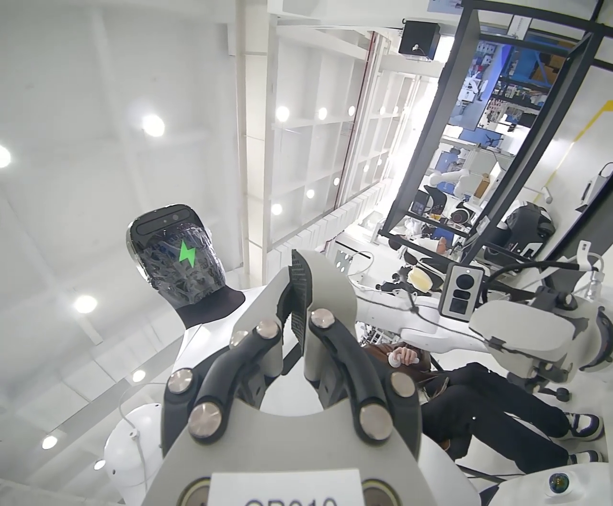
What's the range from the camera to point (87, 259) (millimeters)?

I'd estimate 2581 millimeters.

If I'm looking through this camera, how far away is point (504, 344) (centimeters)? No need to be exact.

15 centimeters or so.

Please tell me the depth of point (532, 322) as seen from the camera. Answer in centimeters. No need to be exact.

Its depth is about 15 centimeters.

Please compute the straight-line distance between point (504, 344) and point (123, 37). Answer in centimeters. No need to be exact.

Straight line: 324 centimeters.

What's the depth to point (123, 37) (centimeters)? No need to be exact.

Close to 193 centimeters.

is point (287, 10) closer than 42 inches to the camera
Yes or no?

No.

